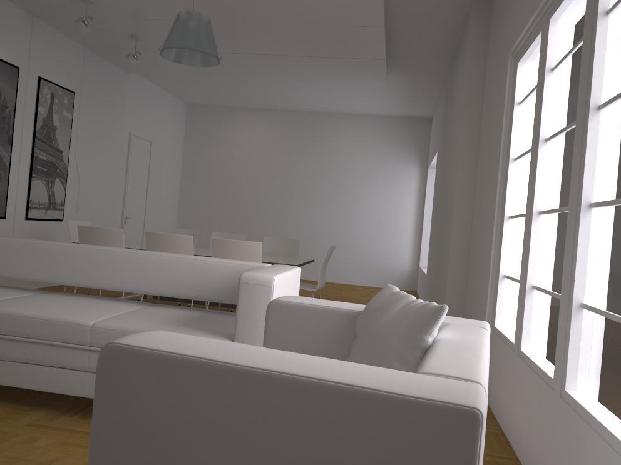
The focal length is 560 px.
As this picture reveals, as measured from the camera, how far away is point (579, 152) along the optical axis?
2.34 meters

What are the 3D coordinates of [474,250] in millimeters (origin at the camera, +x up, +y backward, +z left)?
(-168, -5074, -1498)

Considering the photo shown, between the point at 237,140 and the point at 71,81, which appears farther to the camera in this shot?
the point at 237,140

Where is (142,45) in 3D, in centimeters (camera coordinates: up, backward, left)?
(250, -738, 225)

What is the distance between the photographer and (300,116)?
11.5 m

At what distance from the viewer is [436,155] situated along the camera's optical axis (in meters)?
9.05

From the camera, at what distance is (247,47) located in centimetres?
707

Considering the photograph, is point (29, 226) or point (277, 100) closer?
point (29, 226)

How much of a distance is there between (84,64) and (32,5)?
4.90ft

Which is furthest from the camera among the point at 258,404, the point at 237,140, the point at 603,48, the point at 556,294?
the point at 237,140

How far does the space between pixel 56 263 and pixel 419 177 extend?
862cm

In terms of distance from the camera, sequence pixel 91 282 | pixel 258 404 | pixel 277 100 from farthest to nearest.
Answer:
pixel 277 100 > pixel 91 282 > pixel 258 404

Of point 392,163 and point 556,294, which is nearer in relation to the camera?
point 556,294

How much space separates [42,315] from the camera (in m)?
2.90

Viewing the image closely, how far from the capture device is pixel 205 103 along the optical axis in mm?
11629

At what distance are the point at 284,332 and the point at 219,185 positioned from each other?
33.0 feet

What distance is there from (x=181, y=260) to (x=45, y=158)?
452 cm

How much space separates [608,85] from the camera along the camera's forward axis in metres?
2.22

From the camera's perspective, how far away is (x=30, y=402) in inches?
121

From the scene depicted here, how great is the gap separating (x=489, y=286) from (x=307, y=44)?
159 inches

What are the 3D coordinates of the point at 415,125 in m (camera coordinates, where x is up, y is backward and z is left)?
(2.17, -11.20, -2.13)

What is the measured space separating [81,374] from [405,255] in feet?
29.2

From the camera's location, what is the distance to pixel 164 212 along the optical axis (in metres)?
11.3
